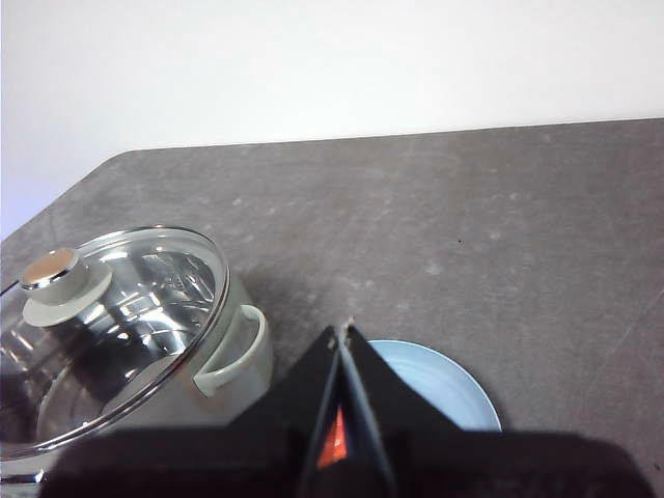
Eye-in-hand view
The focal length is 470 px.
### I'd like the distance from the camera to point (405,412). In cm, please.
Close to 8.4 centimeters.

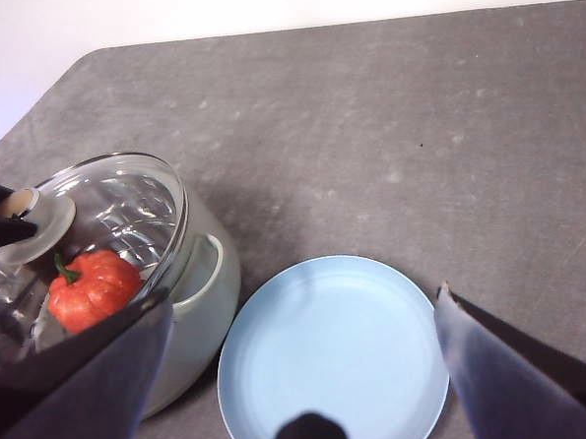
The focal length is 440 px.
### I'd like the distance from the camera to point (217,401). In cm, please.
Close to 41.0 centimeters.

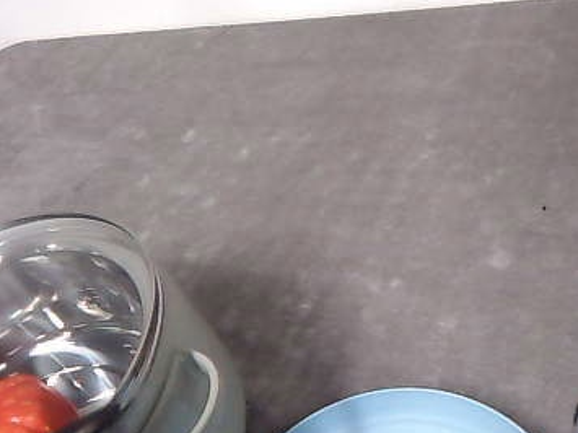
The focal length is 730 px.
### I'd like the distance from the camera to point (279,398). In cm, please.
Close to 48.4 centimeters.

